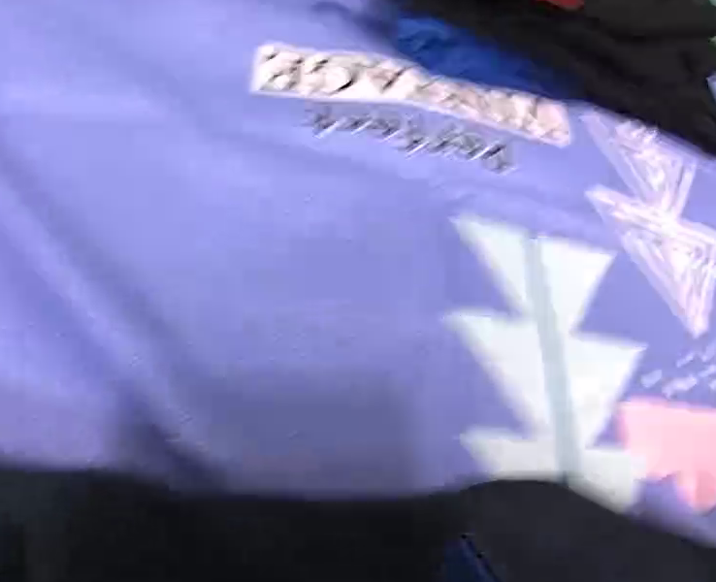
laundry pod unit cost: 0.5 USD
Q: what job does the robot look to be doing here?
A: It looks to be handling or sorting a pile of clothes or fabric.
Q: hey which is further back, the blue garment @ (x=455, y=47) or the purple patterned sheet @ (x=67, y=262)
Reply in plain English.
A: Of the blue garment @ (x=455, y=47) and the purple patterned sheet @ (x=67, y=262), the more distant from the viewpoint is the blue garment.
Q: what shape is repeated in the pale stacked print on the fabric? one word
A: Triangles
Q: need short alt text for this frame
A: Blurry close-up of a printed purple cloth with dark and blue fabric around it.
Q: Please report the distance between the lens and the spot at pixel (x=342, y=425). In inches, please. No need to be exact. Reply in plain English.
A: The scene depth at the spot at pixel (x=342, y=425) is 8 in.
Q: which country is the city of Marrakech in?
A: Marrakech is in Morocco.
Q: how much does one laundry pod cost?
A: One laundry pod costs 0.5 USD.
